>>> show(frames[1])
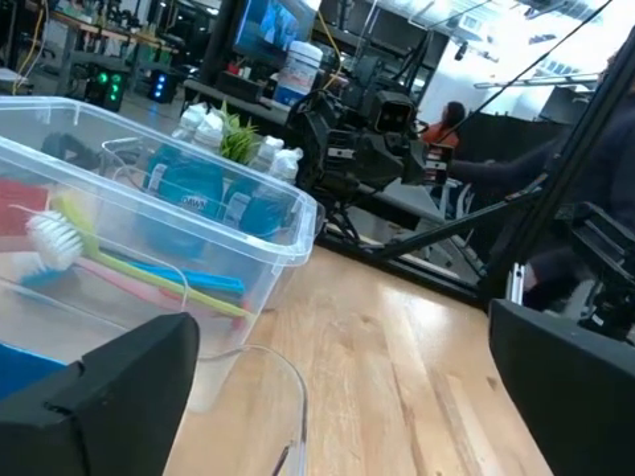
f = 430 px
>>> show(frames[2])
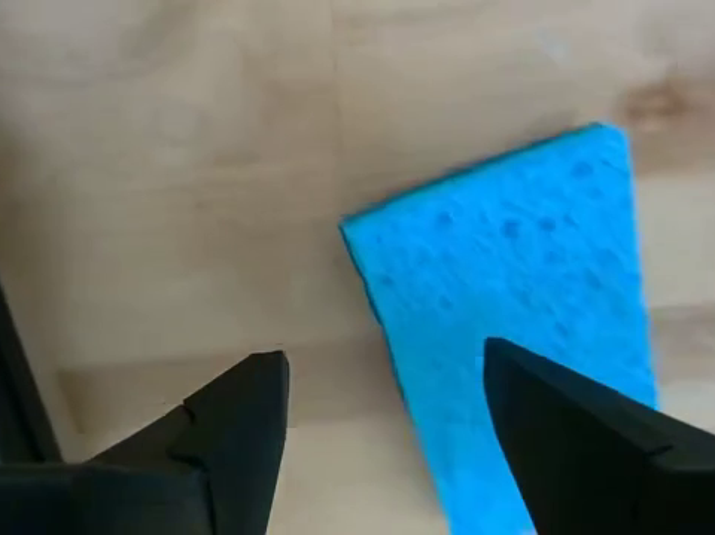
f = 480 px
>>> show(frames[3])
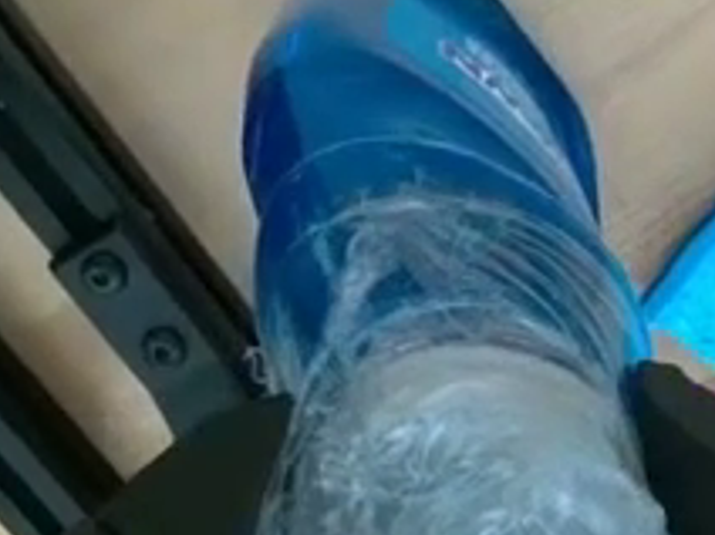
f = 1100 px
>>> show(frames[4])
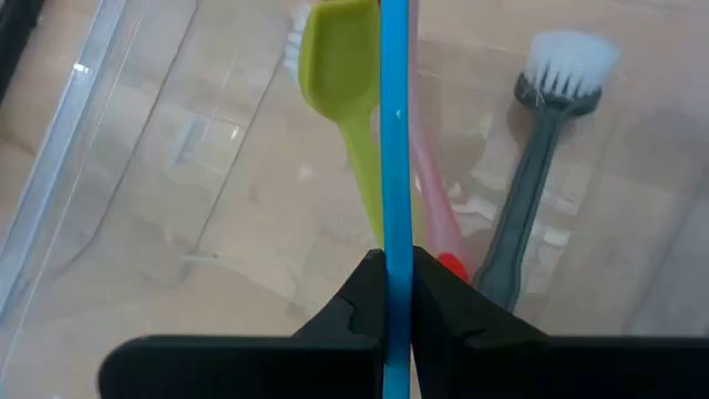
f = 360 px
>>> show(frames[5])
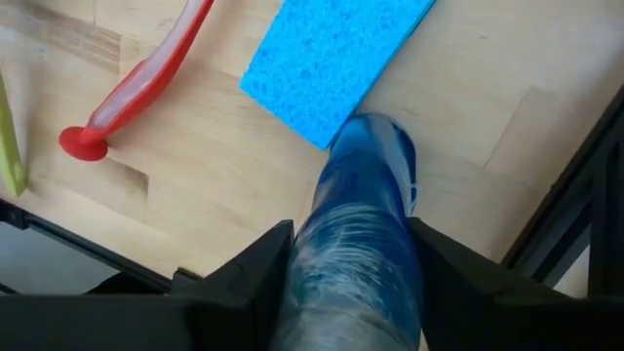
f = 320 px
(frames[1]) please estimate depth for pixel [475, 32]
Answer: Approx. 462.4 cm
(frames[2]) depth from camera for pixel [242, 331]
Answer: Approx. 12.8 cm
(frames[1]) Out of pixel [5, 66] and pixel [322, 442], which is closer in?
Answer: Pixel [322, 442]
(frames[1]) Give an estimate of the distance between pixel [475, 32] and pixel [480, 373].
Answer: Approx. 492.3 cm
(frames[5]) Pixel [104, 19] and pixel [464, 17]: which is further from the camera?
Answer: Pixel [104, 19]
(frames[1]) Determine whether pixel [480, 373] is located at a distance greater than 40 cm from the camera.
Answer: Yes
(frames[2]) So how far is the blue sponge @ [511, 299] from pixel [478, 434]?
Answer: Approx. 4.0 cm
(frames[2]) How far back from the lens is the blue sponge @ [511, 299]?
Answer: Approx. 11.8 cm
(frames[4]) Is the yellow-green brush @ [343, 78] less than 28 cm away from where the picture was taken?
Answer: Yes
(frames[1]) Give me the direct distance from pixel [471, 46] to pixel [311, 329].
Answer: Approx. 498.5 cm
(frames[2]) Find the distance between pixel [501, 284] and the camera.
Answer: Approx. 11.6 cm
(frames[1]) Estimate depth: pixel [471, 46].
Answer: Approx. 466.9 cm
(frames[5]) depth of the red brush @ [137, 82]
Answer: Approx. 19.1 cm
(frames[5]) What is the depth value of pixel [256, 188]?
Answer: Approx. 22.0 cm
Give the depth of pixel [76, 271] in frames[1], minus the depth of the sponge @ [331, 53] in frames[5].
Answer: 11.0 cm
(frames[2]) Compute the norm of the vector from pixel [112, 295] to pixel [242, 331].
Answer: Approx. 3.4 cm
